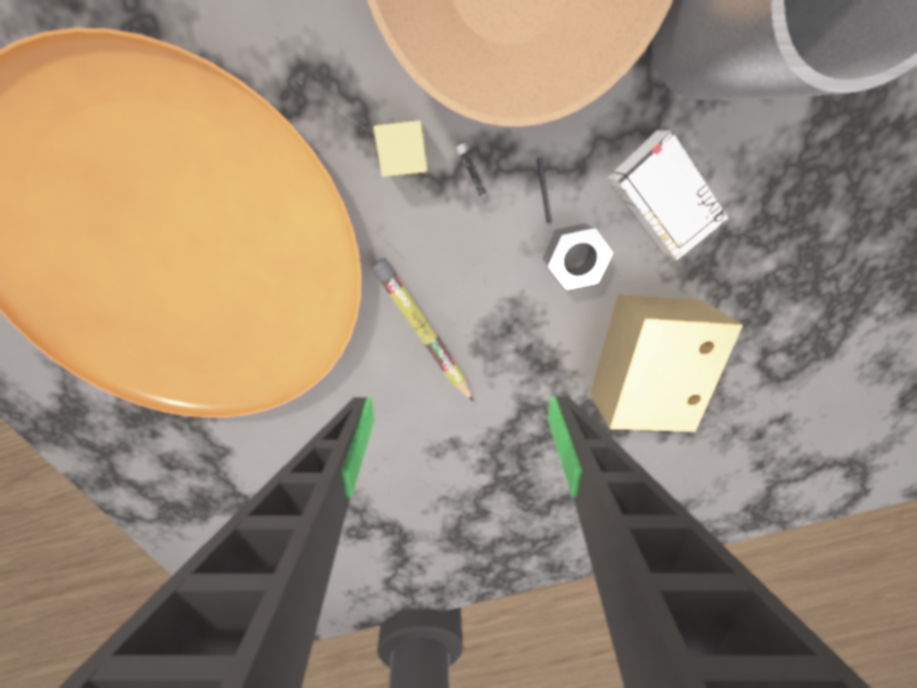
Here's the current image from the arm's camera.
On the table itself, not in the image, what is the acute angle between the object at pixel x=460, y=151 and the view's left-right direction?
63°
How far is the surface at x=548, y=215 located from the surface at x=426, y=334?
0.103 metres
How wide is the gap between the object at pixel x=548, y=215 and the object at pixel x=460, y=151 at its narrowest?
0.030 metres
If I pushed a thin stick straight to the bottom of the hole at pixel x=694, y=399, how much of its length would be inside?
0.007 metres
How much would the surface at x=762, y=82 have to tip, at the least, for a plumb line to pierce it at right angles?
89°
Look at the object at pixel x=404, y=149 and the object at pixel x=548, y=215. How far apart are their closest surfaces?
0.060 metres
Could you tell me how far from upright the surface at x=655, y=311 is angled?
0°
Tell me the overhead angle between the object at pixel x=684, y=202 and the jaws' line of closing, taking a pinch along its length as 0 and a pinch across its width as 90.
45°
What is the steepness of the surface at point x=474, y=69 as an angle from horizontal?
45°
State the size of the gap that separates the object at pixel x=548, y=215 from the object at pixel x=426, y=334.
0.092 metres
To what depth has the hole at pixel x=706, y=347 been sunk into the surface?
0.007 metres
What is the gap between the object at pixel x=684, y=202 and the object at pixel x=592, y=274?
0.024 metres
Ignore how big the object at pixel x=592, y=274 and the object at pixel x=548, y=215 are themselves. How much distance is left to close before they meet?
0.006 metres
